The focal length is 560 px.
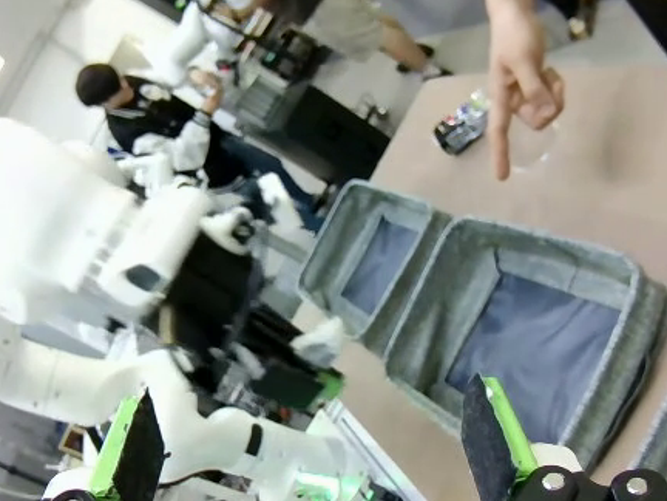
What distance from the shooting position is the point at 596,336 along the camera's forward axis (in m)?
0.530

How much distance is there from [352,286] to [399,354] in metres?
0.310

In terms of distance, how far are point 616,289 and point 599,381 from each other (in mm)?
133

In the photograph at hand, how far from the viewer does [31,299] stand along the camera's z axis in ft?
1.183

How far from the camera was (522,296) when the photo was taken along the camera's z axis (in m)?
0.642

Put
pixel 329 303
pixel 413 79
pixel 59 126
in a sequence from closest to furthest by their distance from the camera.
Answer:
pixel 329 303 < pixel 413 79 < pixel 59 126

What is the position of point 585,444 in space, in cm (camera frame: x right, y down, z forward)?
(22.3, 16.7, 44.2)

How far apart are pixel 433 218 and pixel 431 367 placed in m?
0.197

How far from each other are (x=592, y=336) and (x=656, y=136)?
0.244m

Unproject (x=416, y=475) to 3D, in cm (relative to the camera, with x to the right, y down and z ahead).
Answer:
(10.5, 27.4, 65.4)

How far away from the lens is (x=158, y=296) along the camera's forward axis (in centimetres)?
36.6

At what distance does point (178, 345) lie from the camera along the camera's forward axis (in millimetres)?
379

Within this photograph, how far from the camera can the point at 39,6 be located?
4696mm

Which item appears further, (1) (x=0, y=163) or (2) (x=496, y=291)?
(2) (x=496, y=291)

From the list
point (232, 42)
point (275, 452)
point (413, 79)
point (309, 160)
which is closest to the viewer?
point (275, 452)

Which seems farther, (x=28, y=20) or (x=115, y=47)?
(x=115, y=47)

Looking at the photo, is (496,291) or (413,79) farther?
(413,79)

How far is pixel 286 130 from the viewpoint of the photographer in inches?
95.48

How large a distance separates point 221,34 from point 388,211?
1502 millimetres

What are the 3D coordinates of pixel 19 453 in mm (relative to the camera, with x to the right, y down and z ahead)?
(-2571, 1700, 3976)

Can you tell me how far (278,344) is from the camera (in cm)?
42.7

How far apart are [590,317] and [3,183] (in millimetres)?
547

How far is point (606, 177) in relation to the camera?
61.7cm
